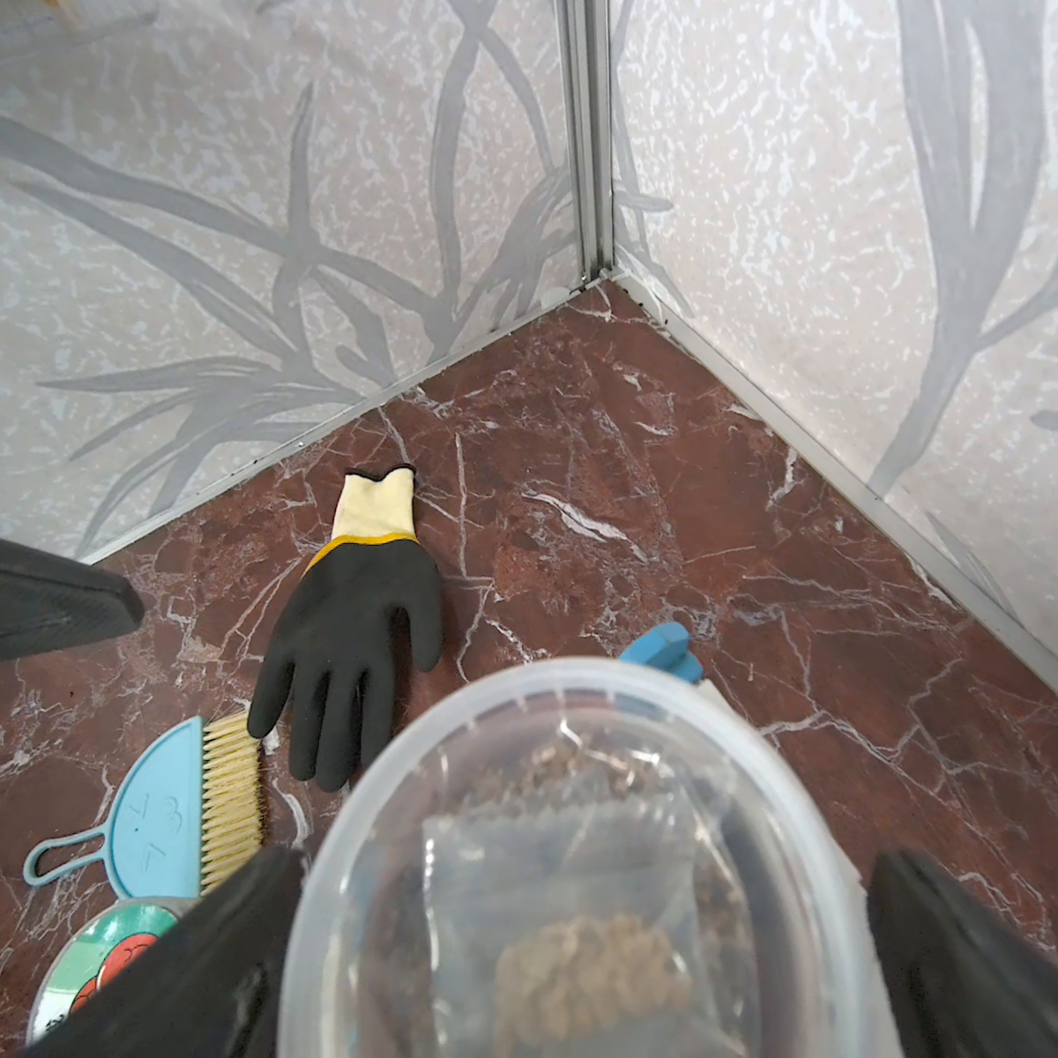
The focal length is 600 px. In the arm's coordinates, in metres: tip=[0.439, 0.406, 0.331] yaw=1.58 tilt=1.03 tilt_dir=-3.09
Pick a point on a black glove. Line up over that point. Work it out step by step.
Black glove: at (372, 575)
Going straight down, the gripper lands at: (589, 872)
Offset right in the image ≈ -0.192 m
Offset up in the image ≈ 0.214 m
Image right, in the arm's axes = (cos(yaw), sin(yaw)) = (cos(1.58), sin(1.58)) = (-0.009, 1.000)
Image up, in the arm's axes = (-sin(yaw), cos(yaw)) = (-1.000, -0.009)
Move = offset right × image right + offset up × image up = -0.192 × (-0.009, 1.000) + 0.214 × (-1.000, -0.009) = (-0.212, -0.194) m
Target = tip + move = (0.439, 0.406) + (-0.212, -0.194) = (0.227, 0.212) m
Length of the move = √((-0.212)² + (-0.194)²) = 0.287 m
Already lined up (within 0.02 m)? 0.287 ≥ 0.02, so no
